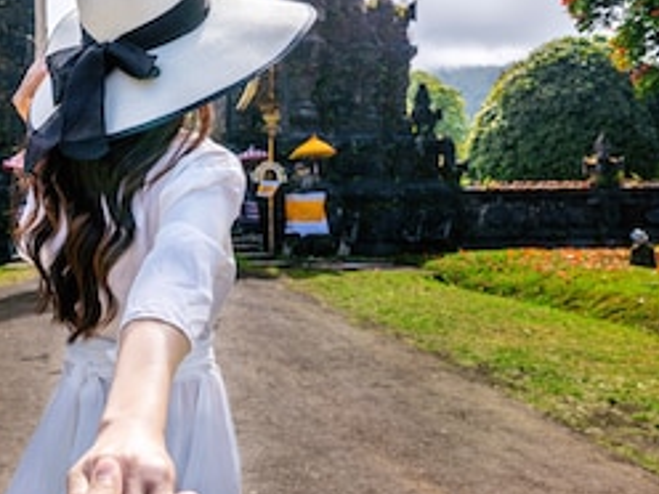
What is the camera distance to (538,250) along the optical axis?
57.4 ft

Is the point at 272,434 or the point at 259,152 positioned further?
the point at 259,152

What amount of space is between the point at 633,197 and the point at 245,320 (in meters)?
13.7

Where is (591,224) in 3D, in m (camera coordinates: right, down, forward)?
(6.30, -0.71, 19.70)

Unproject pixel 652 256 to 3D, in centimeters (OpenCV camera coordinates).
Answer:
(527, 7, 1363)

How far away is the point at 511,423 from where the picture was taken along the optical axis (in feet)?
19.3

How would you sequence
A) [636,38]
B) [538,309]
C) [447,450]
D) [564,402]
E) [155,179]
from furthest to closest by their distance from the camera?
[636,38] → [538,309] → [564,402] → [447,450] → [155,179]

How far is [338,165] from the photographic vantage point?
2097cm

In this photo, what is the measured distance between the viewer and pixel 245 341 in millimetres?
8247

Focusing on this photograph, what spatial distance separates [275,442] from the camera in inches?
200

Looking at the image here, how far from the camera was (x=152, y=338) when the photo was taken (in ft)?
4.02

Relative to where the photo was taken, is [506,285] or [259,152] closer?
[506,285]

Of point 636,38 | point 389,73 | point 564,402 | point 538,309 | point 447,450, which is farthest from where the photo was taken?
point 389,73

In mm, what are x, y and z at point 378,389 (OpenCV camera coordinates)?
(352, 1295, 6657)

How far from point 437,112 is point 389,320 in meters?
12.2

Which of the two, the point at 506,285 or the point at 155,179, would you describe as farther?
the point at 506,285

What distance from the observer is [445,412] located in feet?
19.9

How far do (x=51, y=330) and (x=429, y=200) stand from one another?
13571 mm

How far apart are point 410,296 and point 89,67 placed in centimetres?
1053

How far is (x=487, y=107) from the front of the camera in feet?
115

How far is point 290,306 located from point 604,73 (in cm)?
2469

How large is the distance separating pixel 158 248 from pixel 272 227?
16.8m

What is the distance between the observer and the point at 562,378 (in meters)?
7.13
